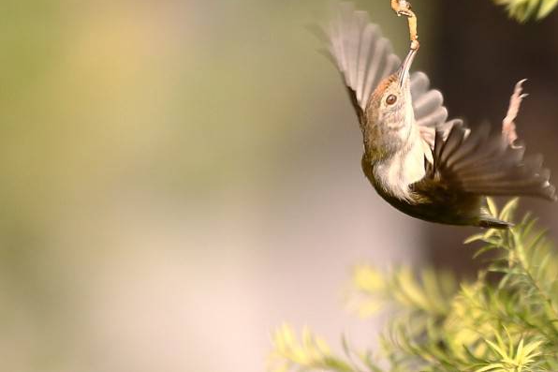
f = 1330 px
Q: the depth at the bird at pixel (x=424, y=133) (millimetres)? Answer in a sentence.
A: Relative to the camera, the bird at pixel (x=424, y=133) sits at a depth of 488 mm.
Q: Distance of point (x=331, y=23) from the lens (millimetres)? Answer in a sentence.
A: In this image, the depth of point (x=331, y=23) is roughly 484 mm.
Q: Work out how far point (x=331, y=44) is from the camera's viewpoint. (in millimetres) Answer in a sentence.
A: The range from the camera to point (x=331, y=44) is 484 mm.
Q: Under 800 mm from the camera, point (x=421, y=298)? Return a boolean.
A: True
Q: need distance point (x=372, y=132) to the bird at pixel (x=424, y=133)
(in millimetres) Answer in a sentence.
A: distance from point (x=372, y=132) to the bird at pixel (x=424, y=133) is roughly 36 mm
